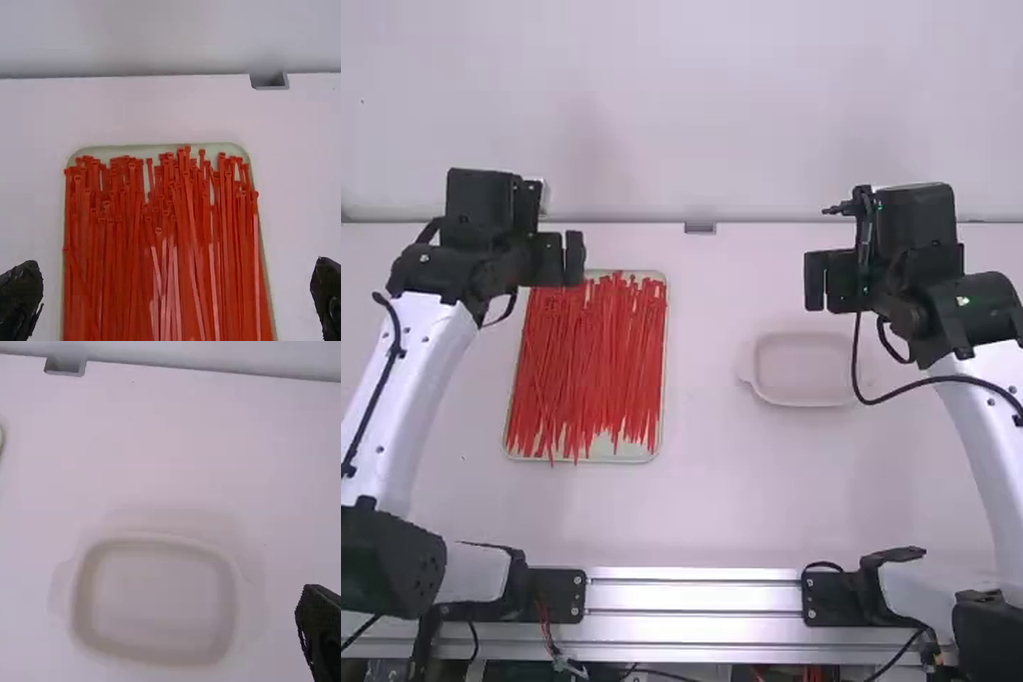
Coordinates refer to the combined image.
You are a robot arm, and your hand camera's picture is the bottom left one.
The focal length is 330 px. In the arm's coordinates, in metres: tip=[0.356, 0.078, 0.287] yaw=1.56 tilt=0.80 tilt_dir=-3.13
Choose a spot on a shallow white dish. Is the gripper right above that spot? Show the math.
Shallow white dish: at (158, 603)
Spot straight below the gripper: (151, 604)
Error right in the image ≈ 0.008 m
Error up in the image ≈ 0.002 m
Image right, in the arm's axes = (cos(yaw), sin(yaw)) = (cos(1.56), sin(1.56)) = (0.011, 1.000)
Image up, in the arm's axes = (-sin(yaw), cos(yaw)) = (-1.000, 0.011)
Move = error right * image right + error up * image up = 0.008 * (0.011, 1.000) + 0.002 * (-1.000, 0.011) = (-0.002, 0.008) m
New position = tip + move = (0.356, 0.078) + (-0.002, 0.008) = (0.354, 0.086) m
Length of the move = sqrt((-0.002)^2 + 0.008^2) = 0.008 m
Lined up (within 0.02 m)? 0.008 < 0.02, so yes
